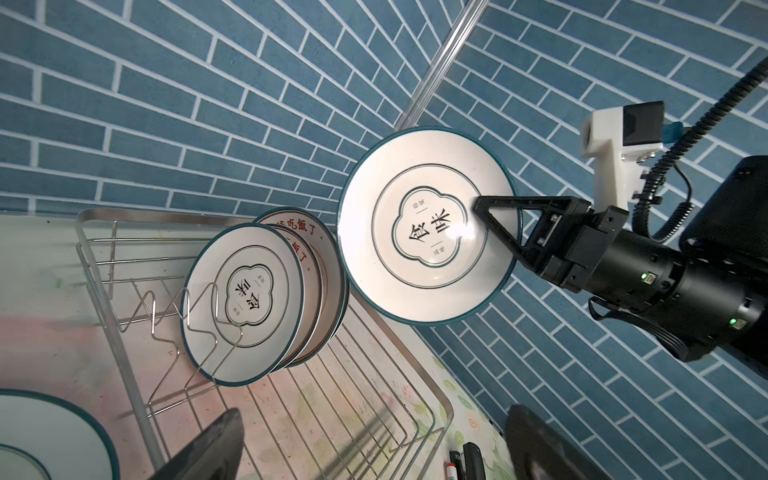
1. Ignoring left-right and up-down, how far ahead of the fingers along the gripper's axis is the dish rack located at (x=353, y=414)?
21.5 centimeters
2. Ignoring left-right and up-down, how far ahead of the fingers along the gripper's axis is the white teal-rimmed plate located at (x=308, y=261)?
24.2 centimeters
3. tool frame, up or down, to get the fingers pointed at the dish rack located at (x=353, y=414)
Down
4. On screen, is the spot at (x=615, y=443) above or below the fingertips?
Below
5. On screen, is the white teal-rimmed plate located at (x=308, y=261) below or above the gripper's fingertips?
Above
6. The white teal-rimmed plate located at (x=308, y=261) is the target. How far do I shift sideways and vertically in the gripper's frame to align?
7.9 centimeters to the left; 6.2 centimeters down
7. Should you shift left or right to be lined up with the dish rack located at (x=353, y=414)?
Left
